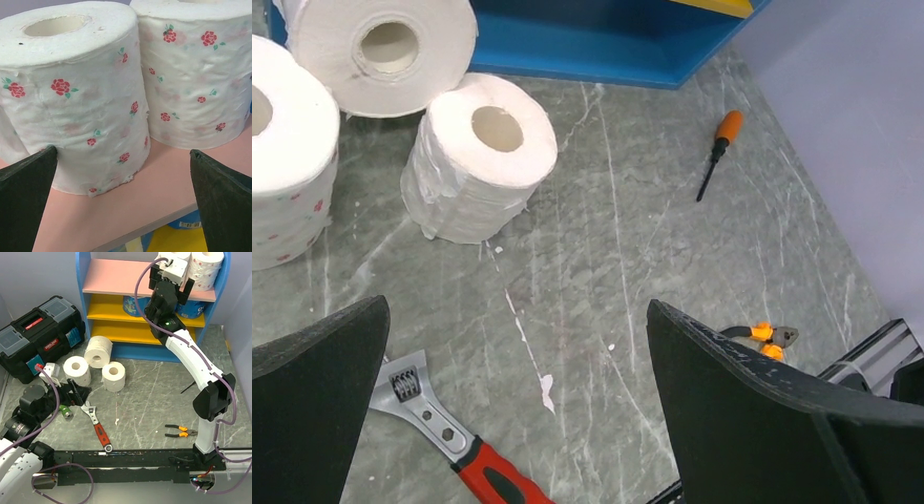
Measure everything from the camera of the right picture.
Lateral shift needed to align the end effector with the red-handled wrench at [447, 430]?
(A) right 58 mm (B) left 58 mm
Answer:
(B) left 58 mm
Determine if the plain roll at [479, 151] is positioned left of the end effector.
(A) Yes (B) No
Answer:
(A) Yes
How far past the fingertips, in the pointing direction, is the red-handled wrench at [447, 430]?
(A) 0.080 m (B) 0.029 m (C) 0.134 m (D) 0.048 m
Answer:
(B) 0.029 m
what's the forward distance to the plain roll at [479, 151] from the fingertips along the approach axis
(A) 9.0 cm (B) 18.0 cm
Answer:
(B) 18.0 cm
